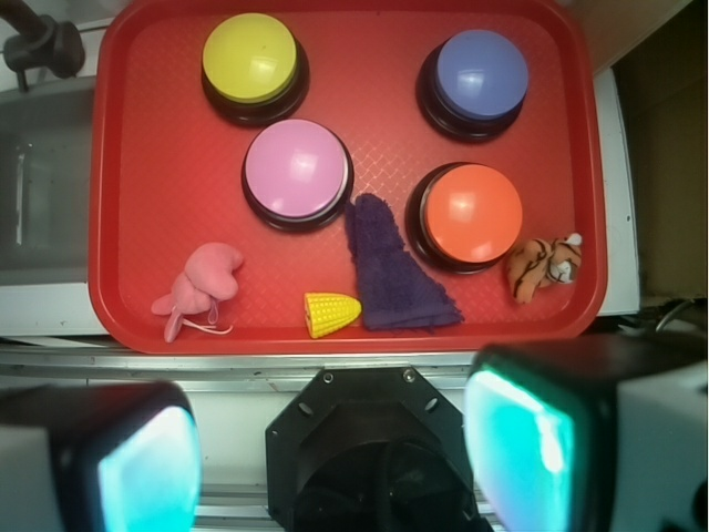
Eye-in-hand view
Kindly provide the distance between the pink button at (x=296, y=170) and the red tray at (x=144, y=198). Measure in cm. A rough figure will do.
~13 cm
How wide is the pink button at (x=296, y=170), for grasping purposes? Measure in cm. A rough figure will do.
I'd say 8 cm.
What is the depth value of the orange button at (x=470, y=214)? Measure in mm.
Roughly 259 mm.
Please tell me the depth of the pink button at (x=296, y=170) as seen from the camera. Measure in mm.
Looks like 265 mm.
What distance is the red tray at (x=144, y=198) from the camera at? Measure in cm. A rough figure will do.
29 cm from the camera.
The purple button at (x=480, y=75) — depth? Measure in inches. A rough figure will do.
Maybe 10 in.
